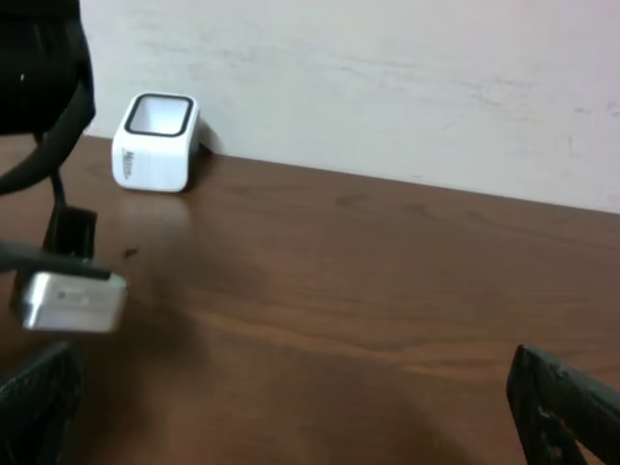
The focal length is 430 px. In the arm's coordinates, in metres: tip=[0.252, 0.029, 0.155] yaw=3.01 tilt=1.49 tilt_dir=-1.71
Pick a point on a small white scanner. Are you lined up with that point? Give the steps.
Small white scanner: at (154, 142)
Spot straight below the gripper: below the image
Gap right in the image: about -0.152 m
Gap up in the image: about 0.402 m
Image right, in the arm's axes = (cos(yaw), sin(yaw)) = (cos(3.01), sin(3.01)) = (-0.991, 0.131)
Image up, in the arm's axes = (-sin(yaw), cos(yaw)) = (-0.131, -0.991)
Move = gap right * image right + gap up * image up = -0.152 * (-0.991, 0.131) + 0.402 * (-0.131, -0.991) = (0.098, -0.418) m
Goal = tip + move = (0.252, 0.029) + (0.098, -0.418) = (0.350, -0.389) m
Distance to move = sqrt(0.098^2 + (-0.418)^2) = 0.429 m
Lined up (within 0.02 m)? 0.429 >= 0.02, so no
